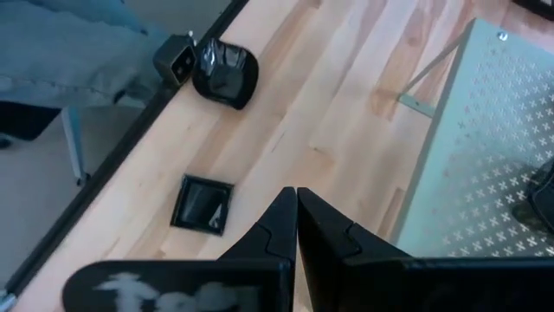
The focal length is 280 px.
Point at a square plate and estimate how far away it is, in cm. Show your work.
Location: (201, 211)
Edges: (196, 230), (207, 180)
Apparent span = sqrt((207 - 196)^2 + (230 - 180)^2) = 51 px
Actual span ≈ 5.9 cm
Distance = focal length * actual span / apparent span = 280 * 5.9 / 51 = 32.4 cm
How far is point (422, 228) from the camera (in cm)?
20.6
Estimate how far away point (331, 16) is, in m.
0.439
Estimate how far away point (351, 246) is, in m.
0.064
